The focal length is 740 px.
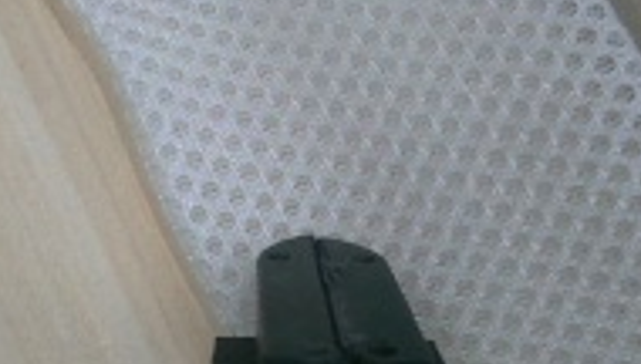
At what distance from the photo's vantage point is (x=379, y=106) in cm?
9.8

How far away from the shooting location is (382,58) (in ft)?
0.323

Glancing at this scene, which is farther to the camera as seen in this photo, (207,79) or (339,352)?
(207,79)

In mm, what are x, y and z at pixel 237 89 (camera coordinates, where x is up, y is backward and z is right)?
(12, -99, -11)

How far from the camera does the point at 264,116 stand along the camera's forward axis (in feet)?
0.321

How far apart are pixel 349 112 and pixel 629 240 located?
38mm

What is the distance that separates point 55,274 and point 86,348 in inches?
0.50

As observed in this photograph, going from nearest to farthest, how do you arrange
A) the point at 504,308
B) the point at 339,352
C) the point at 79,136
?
1. the point at 339,352
2. the point at 504,308
3. the point at 79,136

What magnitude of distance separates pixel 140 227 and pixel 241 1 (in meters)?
0.038

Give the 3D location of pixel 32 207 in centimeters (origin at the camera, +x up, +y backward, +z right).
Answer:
(-0.4, -11.4, -4.6)

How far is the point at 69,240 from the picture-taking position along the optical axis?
0.113m

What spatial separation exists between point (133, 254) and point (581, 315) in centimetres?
6.5

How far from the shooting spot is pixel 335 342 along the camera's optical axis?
0.239ft

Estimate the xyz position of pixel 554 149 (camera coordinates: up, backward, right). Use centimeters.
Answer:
(0.4, -9.6, 2.9)

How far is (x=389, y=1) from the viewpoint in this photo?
10.0 centimetres

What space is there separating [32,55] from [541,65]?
0.078 m

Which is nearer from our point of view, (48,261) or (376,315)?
(376,315)

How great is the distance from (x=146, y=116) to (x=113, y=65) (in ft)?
0.035

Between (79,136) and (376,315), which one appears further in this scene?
(79,136)

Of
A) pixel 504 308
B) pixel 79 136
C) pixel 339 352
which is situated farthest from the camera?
pixel 79 136

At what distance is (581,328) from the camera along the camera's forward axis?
0.307 feet

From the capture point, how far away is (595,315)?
9.4 cm

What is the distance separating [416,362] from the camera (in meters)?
0.070
